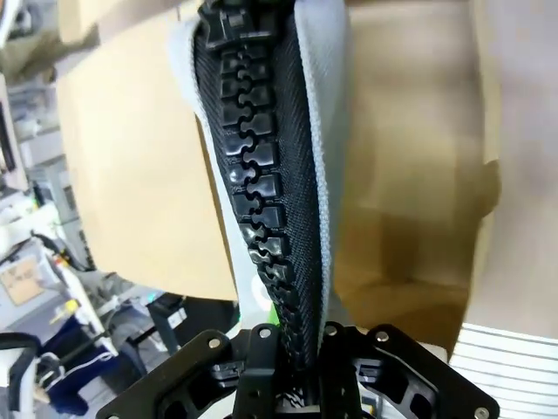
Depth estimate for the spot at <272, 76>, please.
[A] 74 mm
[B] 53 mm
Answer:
[A] 74 mm
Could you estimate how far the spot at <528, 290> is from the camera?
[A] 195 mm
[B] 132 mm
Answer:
[A] 195 mm
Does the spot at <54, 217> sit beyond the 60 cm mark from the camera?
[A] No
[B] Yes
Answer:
[B] Yes
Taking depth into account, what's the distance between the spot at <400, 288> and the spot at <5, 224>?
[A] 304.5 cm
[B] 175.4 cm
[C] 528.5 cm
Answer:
[B] 175.4 cm
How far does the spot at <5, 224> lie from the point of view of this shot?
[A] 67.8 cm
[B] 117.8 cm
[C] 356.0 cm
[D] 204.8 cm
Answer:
[B] 117.8 cm
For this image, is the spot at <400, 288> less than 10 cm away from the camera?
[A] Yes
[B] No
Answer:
[B] No
